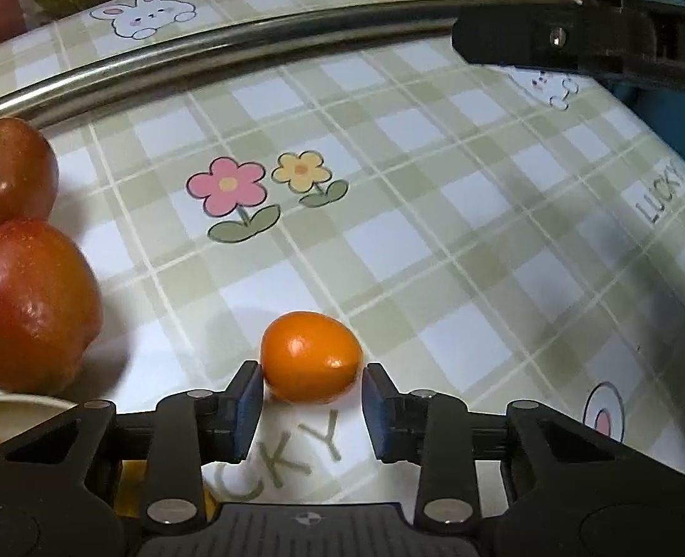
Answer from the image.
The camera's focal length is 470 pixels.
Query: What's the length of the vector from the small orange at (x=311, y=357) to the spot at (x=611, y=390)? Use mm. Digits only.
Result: 166
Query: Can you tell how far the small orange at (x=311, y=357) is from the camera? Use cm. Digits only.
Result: 15.3
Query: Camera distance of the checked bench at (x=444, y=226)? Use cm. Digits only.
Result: 24.6
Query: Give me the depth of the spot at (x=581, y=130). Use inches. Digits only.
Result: 12.5
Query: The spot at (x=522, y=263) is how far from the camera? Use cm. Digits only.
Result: 24.2
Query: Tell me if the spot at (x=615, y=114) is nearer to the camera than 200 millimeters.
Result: No
